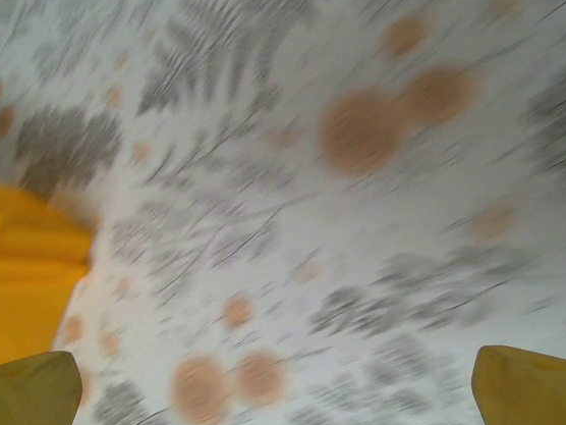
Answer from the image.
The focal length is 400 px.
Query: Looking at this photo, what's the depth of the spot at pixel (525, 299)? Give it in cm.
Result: 16.8 cm
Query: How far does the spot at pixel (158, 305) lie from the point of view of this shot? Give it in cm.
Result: 24.9 cm
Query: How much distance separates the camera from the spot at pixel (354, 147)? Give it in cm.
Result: 21.1 cm
